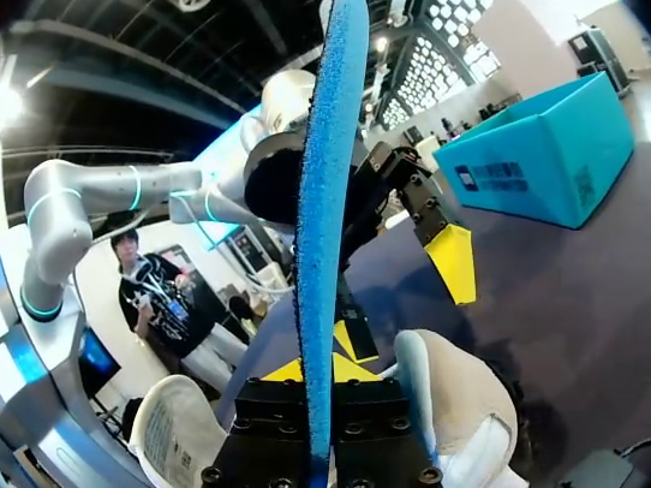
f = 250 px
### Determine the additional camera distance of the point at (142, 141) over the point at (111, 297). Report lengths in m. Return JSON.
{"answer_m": 1.5}

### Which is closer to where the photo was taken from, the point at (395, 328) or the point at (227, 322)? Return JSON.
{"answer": "point at (395, 328)"}

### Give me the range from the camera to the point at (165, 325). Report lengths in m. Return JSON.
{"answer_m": 1.3}

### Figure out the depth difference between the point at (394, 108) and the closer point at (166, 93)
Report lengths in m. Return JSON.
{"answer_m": 3.4}

